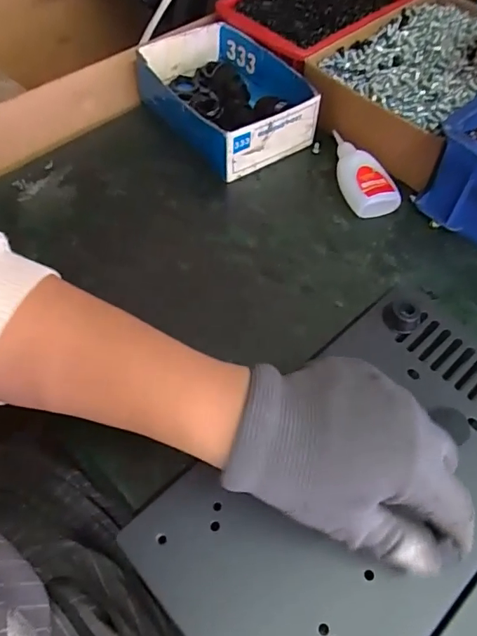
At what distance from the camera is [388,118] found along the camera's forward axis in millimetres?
425

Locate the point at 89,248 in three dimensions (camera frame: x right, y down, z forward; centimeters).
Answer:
(-12.4, -5.8, 40.5)

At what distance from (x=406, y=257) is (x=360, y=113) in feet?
0.463

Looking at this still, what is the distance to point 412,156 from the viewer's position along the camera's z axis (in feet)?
1.425

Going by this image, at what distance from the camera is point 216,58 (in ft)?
1.735

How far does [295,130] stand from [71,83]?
216 mm

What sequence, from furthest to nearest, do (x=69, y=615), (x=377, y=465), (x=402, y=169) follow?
(x=402, y=169), (x=69, y=615), (x=377, y=465)

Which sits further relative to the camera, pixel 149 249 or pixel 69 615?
pixel 149 249

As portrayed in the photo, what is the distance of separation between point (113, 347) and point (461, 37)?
18.73 inches

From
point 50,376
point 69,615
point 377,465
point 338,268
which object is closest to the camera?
point 377,465

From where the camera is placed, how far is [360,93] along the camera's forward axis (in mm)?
437

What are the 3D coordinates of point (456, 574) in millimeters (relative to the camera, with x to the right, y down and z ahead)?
(116, 137, 257)

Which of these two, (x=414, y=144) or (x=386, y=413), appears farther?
(x=414, y=144)

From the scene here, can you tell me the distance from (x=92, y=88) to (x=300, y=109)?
7.92 inches

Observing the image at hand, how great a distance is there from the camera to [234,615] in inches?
9.97

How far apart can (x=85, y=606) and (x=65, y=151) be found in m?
0.389

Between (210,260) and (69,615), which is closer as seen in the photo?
(69,615)

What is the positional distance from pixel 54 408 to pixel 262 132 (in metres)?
0.291

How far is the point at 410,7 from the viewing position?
51.8 centimetres

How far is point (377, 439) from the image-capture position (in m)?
0.214

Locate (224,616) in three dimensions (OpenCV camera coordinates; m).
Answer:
(-0.007, 0.158, 0.253)

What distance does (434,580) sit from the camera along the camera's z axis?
10.05 inches

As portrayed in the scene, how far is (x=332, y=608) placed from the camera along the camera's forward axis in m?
0.253
